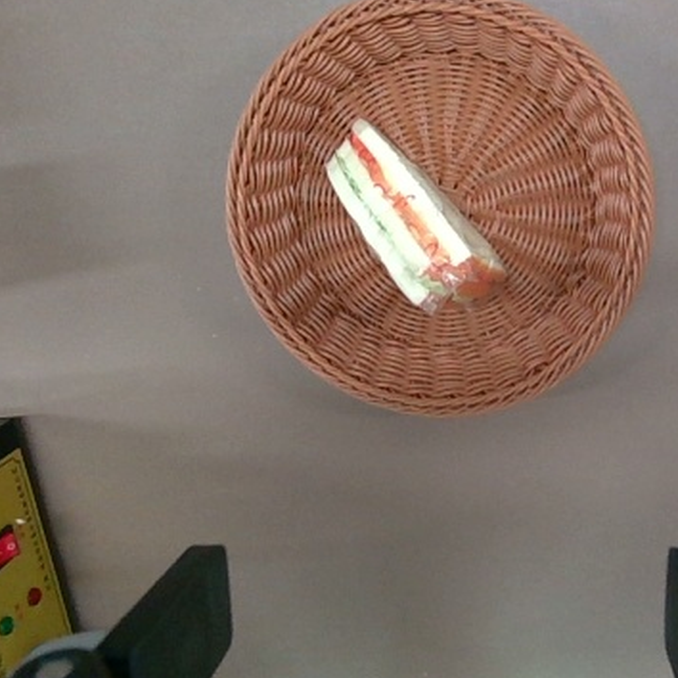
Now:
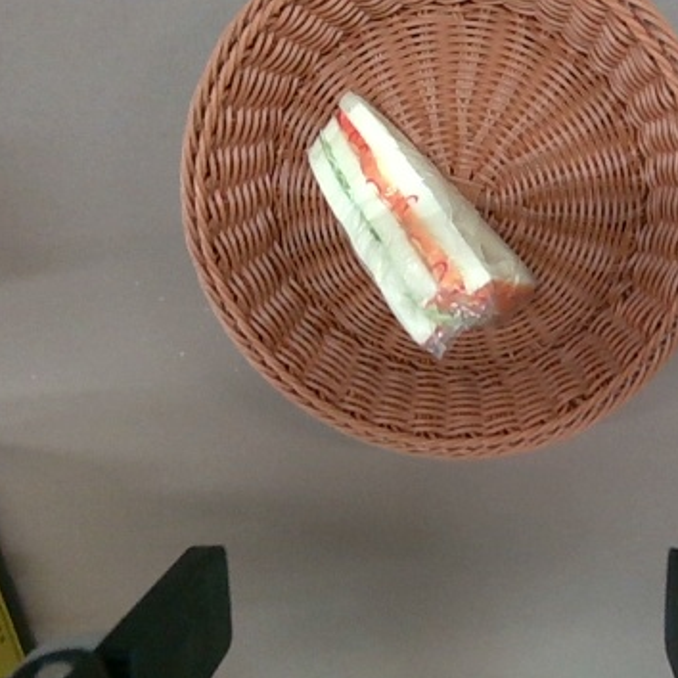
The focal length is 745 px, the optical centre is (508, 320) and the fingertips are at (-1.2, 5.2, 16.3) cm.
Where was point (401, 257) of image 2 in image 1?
[401, 241]
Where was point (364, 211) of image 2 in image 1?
[372, 208]
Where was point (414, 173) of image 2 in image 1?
[412, 178]
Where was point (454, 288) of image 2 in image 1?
[444, 261]
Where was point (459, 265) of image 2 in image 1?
[447, 245]
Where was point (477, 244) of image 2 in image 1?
[461, 232]
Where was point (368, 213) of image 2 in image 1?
[375, 210]
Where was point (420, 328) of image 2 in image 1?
[416, 293]
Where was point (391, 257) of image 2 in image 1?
[393, 241]
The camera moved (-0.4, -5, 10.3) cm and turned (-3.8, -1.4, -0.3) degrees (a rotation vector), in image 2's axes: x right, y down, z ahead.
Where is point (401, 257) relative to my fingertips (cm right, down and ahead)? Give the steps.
In image 1: (401, 241)
Lens distortion: small
With the camera's turn undone = (401, 241) rotated by (3.8, 1.4, 0.3) degrees = (419, 190)
Disparity in y = 190 - 257 = -67 px
Pixels from centre = 190 - 320 = -130 px
Depth = (focal length * move down - pixels from centre * move ahead) / disparity = (745 * (-5) - (-130) * 10.3) / (-67) = (-3725 - (-1339)) / (-67) = -2386 / (-67) = 35.6 cm
Right of the camera = (x - centre x) * depth / focal length = (401 - 508) * 35.6 / 745 = -5.1 cm
Down from the camera = (y - centre y) * depth / focal length = (257 - 320) * 35.6 / 745 = -3.0 cm
Offset = (right, down, depth) - fingertips = (-5.1, -3.0, 35.6) - (-1.2, 5.2, 16.3) = (-3.9, -8.2, 19.3) cm
Between the fingers? no
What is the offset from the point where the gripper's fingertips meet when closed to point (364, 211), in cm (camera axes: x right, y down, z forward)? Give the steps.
In image 1: (372, 208)
Lens distortion: small
With the camera's turn undone = (372, 208) rotated by (3.8, 1.4, 0.3) degrees = (390, 157)
Disparity in y = 157 - 211 = -54 px
Pixels from centre = 157 - 320 = -163 px
Depth = (focal length * move down - pixels from centre * move ahead) / disparity = (745 * (-5) - (-163) * 10.3) / (-54) = (-3725 - (-1678.9)) / (-54) = -2046.1 / (-54) = 37.9 cm
Right of the camera = (x - centre x) * depth / focal length = (364 - 508) * 37.9 / 745 = -7.3 cm
Down from the camera = (y - centre y) * depth / focal length = (211 - 320) * 37.9 / 745 = -5.5 cm
Offset = (right, down, depth) - fingertips = (-7.3, -5.5, 37.9) - (-1.2, 5.2, 16.3) = (-6.1, -10.7, 21.6) cm
Between the fingers? no
